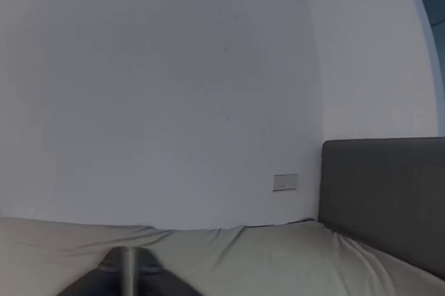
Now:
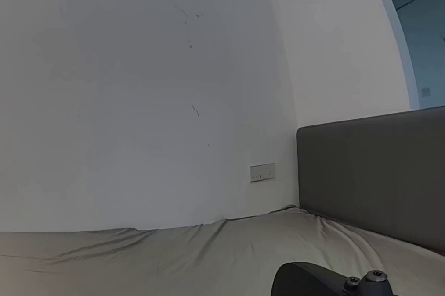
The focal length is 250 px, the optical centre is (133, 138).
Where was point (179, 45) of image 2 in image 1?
[213, 46]
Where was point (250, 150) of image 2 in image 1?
[275, 159]
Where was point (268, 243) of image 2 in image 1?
[285, 255]
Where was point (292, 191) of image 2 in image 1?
[312, 204]
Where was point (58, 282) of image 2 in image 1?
[75, 275]
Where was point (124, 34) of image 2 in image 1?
[160, 30]
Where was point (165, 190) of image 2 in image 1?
[188, 191]
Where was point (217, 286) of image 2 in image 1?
[234, 294]
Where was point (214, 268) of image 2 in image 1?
[231, 275]
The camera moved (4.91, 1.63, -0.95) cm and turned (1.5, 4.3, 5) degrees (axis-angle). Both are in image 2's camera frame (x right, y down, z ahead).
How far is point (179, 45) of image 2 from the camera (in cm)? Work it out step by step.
Same point in image 1: (213, 46)
Lens distortion: too large to triangulate
Estimated depth ≈ 140.9 cm
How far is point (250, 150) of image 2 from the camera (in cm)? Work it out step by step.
Same point in image 1: (275, 159)
Lens distortion: too large to triangulate
Estimated depth ≈ 137.9 cm
